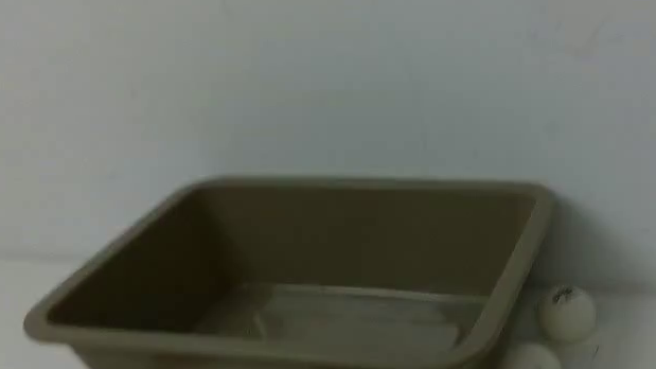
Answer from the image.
deeper of the spot at (4, 282) and the spot at (137, 103) ... the spot at (4, 282)
the spot at (4, 282) → the spot at (137, 103) length ... 9.5 inches
the spot at (383, 199) observed depth ... 27.8 inches
